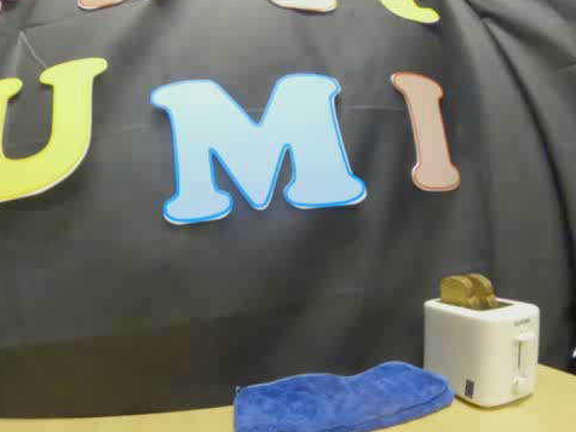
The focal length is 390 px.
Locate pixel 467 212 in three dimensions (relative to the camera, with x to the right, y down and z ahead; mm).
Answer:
(394, -29, 789)

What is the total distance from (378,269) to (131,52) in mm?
703

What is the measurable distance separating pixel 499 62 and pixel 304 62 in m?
0.634

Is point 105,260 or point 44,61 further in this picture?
point 44,61

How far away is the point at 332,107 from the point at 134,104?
378 millimetres

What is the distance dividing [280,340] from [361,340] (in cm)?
15.9

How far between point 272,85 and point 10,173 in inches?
20.82

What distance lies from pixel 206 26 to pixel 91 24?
259mm

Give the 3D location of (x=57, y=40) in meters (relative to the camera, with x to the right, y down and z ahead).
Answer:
(-0.474, -0.490, 0.679)

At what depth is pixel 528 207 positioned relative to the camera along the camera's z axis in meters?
0.829

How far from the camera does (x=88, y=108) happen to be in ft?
2.061

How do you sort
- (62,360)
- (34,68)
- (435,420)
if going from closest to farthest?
(435,420), (62,360), (34,68)

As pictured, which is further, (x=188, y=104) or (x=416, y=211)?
(x=416, y=211)

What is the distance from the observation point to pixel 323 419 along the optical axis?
478 mm

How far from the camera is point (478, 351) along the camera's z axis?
0.501 meters

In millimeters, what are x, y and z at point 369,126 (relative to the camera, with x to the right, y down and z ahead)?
(169, -213, 766)

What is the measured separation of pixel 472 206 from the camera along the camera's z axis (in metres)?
0.796

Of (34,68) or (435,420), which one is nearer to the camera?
(435,420)

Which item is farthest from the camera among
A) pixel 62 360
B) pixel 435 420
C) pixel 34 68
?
pixel 34 68

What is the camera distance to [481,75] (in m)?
0.902

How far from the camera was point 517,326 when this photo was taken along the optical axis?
1.590 feet

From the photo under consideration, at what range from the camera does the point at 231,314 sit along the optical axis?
0.630 meters

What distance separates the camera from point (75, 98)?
0.627 meters
